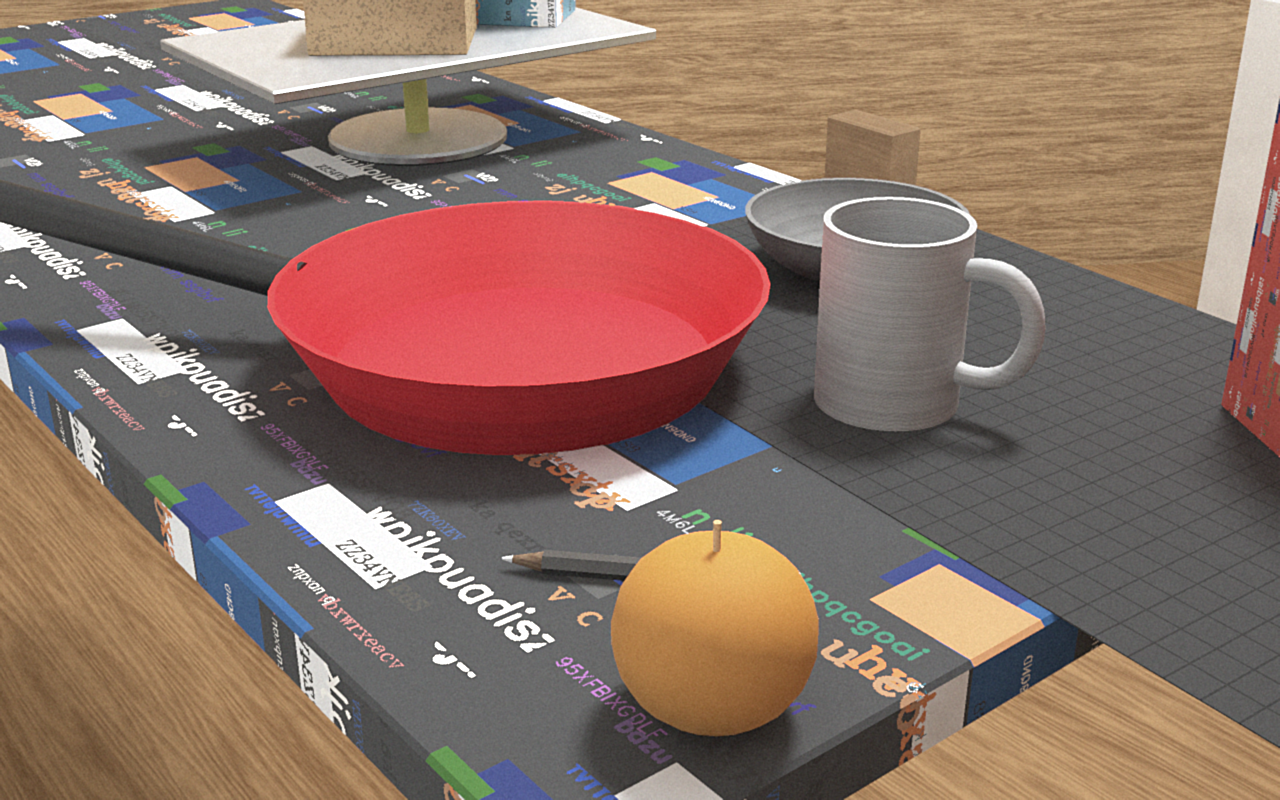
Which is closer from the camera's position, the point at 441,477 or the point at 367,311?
the point at 441,477

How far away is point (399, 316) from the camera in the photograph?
78.4 centimetres

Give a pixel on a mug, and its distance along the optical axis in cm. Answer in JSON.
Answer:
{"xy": [907, 314], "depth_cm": 64.8}

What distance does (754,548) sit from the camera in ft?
1.543

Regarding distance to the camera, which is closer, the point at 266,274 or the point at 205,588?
the point at 205,588

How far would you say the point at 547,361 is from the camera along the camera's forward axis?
0.732 m

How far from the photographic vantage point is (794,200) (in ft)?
2.916

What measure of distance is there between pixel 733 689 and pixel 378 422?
0.269 meters

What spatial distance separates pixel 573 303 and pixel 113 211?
0.240 m

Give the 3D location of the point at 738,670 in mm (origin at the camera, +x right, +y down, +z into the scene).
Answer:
(30, 81, 448)

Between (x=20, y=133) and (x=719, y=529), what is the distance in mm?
852

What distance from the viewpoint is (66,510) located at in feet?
7.751

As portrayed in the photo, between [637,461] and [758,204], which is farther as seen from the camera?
[758,204]

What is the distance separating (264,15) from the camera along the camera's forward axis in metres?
1.505

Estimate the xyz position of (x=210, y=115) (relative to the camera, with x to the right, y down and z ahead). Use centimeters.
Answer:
(-33.6, -22.2, 116.2)

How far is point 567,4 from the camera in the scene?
3.642 feet

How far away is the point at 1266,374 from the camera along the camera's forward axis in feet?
2.149

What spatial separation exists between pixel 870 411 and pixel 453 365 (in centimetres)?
20.5
